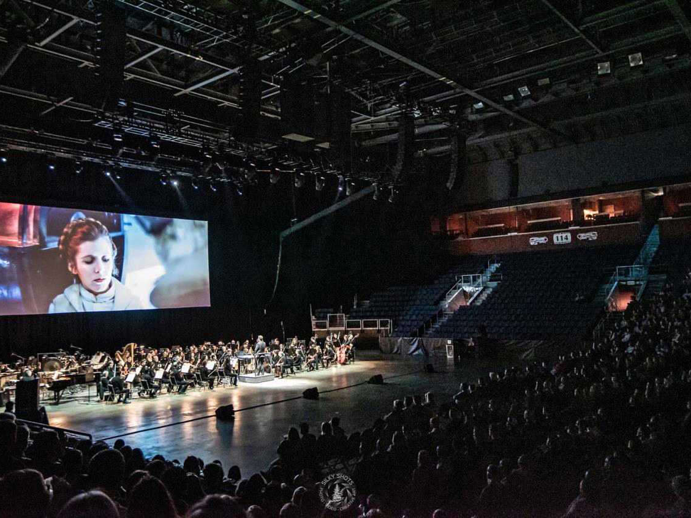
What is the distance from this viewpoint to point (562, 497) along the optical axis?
322 centimetres

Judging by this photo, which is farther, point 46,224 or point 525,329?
point 525,329

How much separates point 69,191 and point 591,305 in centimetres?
1676

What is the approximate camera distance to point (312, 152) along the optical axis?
1499 centimetres

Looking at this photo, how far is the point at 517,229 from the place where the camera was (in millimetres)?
25138

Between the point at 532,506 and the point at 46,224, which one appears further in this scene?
the point at 46,224

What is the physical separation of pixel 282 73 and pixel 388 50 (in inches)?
124

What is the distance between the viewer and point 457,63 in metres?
13.1

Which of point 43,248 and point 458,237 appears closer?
point 43,248

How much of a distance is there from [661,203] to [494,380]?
18818mm

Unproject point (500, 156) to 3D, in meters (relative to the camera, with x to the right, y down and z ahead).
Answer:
(7.35, -4.88, 25.63)

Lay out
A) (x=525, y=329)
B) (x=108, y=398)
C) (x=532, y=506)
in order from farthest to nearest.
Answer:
(x=525, y=329) → (x=108, y=398) → (x=532, y=506)

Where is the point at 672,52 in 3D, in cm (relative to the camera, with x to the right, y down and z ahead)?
(802, -505, 1328)

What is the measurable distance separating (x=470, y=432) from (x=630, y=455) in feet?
4.15

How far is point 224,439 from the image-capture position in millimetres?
8262

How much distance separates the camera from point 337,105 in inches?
377

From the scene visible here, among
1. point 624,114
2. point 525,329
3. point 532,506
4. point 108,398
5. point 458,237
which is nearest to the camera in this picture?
point 532,506

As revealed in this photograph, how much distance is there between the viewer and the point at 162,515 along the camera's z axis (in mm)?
1603

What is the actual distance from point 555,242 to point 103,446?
22618 mm

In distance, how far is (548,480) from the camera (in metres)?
3.40

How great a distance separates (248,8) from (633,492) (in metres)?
8.49

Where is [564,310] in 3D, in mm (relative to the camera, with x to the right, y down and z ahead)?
(7262, 1696, 17923)

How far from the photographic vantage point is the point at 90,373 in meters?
13.0
